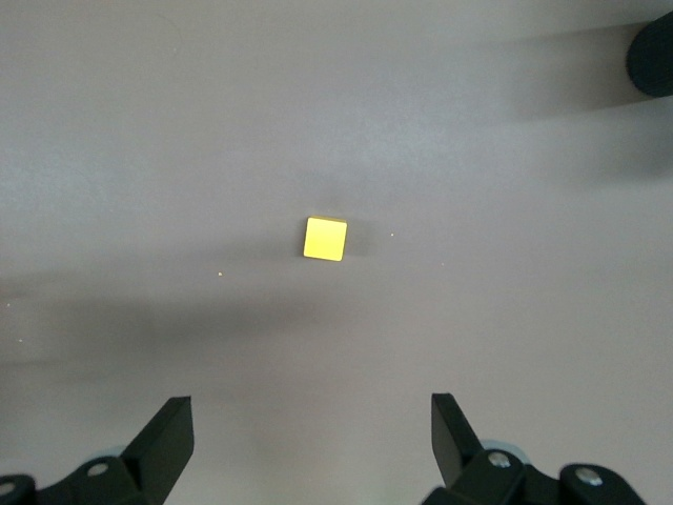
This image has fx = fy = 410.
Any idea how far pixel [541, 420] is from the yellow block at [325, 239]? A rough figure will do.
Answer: Around 43 cm
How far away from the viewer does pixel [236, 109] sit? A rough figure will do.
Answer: Around 53 cm
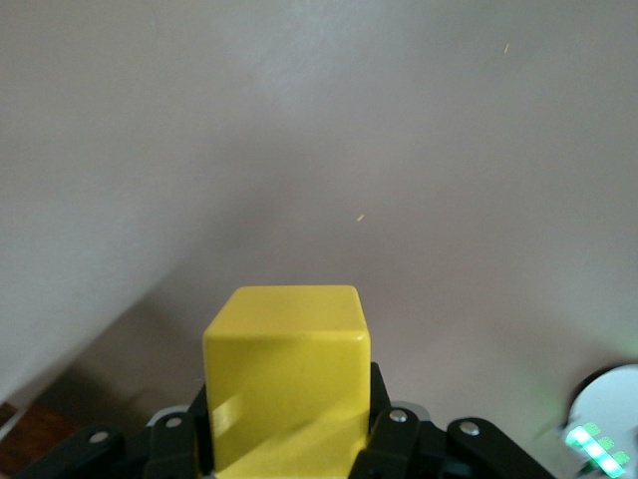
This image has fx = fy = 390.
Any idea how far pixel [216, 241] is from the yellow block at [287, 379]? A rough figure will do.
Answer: Around 37 cm
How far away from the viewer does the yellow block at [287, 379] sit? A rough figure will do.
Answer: Around 11 cm
